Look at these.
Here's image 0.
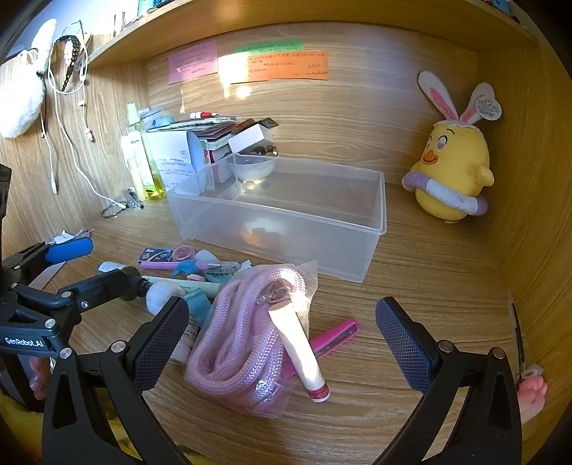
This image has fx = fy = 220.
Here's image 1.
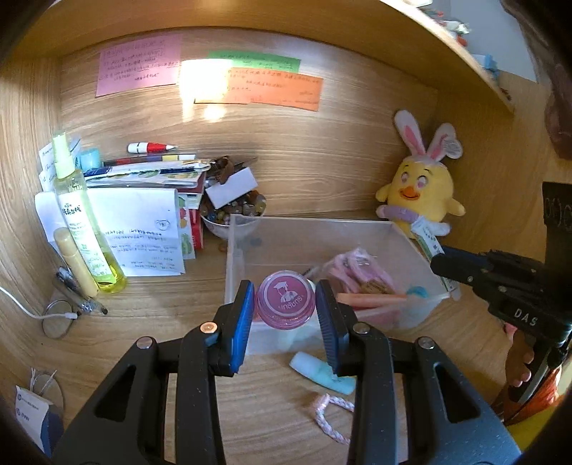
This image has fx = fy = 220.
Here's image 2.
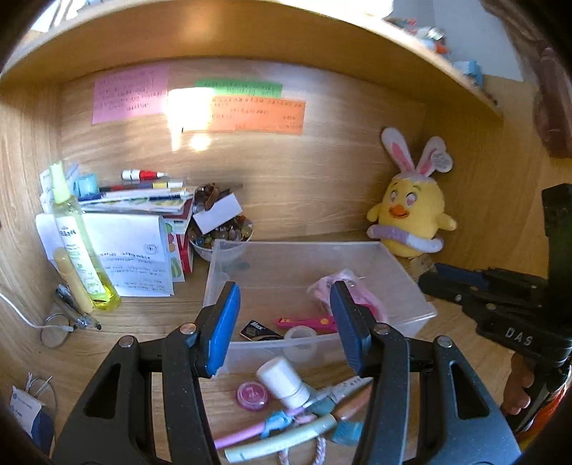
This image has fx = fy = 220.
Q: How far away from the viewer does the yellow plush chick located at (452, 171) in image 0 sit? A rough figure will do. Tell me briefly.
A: Depth: 24 cm.
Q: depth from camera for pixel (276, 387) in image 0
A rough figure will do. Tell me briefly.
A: 12 cm from the camera.
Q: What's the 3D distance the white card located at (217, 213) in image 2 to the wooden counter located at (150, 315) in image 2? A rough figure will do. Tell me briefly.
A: 18 cm
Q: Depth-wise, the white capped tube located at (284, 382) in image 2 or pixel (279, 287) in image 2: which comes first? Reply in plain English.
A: The white capped tube located at (284, 382) in image 2, it seems.
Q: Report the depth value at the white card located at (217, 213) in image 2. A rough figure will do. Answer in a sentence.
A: The depth is 31 cm.
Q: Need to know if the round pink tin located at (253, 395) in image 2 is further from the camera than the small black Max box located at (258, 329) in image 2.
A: no
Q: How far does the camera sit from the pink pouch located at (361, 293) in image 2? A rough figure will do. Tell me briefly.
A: About 29 cm.
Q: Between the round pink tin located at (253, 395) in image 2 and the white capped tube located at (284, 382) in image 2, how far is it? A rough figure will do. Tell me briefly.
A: Straight line: 4 cm.
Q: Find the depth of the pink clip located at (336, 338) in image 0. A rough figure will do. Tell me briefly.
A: 17 cm from the camera.
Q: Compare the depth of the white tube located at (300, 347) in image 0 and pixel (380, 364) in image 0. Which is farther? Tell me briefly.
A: pixel (380, 364) in image 0
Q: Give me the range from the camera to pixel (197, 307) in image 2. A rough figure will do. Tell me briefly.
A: Around 27 cm.
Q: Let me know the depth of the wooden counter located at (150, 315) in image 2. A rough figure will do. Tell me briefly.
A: Roughly 24 cm from the viewpoint.
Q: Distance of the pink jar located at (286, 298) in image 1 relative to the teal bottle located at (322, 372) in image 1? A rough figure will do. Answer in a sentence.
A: It comes to 13 cm.
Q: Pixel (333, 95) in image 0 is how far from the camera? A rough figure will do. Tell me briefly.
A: Estimated at 36 cm.
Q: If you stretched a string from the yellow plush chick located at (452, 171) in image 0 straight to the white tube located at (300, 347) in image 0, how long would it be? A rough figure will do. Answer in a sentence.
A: The distance is about 31 cm.
